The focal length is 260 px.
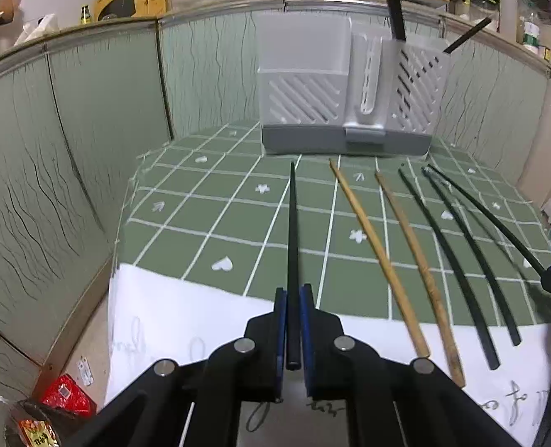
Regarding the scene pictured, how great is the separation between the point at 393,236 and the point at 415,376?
159mm

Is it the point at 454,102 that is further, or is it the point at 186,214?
the point at 454,102

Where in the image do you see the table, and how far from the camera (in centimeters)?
(191, 224), 22.0 centimeters

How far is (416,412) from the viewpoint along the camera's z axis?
0.047 meters

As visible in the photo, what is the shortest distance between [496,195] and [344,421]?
1.136 ft

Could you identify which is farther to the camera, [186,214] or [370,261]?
[186,214]

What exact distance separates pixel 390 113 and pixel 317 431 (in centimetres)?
33.0

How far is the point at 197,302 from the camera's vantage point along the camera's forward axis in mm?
159

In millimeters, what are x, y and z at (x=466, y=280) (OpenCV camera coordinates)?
(153, 44, 159)

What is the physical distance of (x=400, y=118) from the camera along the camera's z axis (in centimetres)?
28.0

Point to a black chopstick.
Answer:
(292, 228)

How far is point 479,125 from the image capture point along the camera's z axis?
56.1 centimetres

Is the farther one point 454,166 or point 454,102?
point 454,102

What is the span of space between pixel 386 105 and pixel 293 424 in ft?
1.083

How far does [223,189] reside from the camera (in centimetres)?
26.0

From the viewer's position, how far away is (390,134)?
294 mm

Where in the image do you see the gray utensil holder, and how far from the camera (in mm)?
(344, 100), 271 mm

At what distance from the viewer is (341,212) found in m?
0.227

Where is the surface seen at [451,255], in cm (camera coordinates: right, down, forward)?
(14.9, 2.6, 17.8)

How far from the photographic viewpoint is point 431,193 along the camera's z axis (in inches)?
9.89
